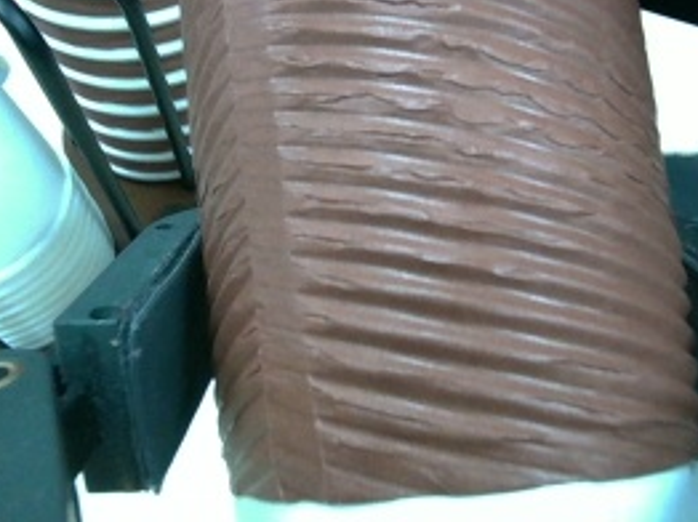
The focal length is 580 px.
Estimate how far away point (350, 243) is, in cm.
6.1
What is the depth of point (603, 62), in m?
0.071
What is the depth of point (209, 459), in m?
0.215
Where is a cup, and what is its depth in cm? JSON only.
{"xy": [424, 150], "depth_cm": 6.1}
